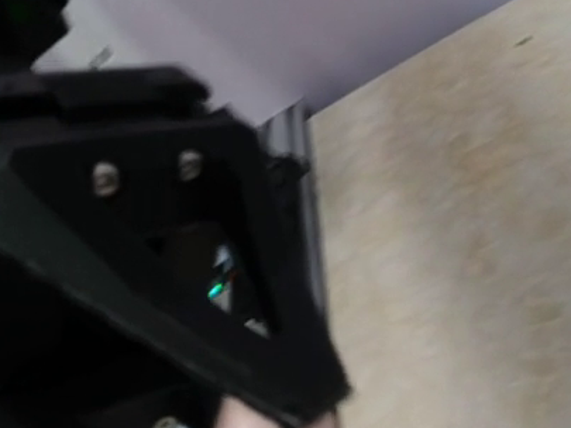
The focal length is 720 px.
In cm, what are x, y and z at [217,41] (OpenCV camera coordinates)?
(-7.2, -18.6, 76.2)

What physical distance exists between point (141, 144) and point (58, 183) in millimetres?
22

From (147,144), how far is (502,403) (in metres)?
0.288

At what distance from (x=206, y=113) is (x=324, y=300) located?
0.360 metres

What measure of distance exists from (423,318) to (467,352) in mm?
48

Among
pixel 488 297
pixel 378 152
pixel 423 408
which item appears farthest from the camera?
pixel 378 152

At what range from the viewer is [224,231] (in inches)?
6.47

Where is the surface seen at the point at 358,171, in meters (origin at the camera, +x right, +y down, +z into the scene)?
(0.064, -0.037, 0.624)

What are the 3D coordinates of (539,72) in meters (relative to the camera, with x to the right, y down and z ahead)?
(0.208, -0.117, 0.569)

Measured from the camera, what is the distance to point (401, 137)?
2.042 ft

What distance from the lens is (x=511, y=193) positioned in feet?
1.599

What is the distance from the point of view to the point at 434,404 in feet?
1.308

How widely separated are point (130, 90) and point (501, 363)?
0.968 ft

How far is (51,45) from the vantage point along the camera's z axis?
0.274 m

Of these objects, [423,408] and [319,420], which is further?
[423,408]

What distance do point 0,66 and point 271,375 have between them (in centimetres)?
16.1

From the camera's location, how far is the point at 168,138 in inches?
6.18

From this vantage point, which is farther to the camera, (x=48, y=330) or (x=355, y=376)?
(x=355, y=376)

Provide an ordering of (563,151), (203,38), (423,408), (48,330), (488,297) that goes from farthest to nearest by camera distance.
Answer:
1. (203,38)
2. (563,151)
3. (488,297)
4. (423,408)
5. (48,330)

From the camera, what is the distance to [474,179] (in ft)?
1.717

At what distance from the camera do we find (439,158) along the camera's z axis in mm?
567

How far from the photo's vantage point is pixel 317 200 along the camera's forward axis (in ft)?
2.066

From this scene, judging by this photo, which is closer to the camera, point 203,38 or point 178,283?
point 178,283
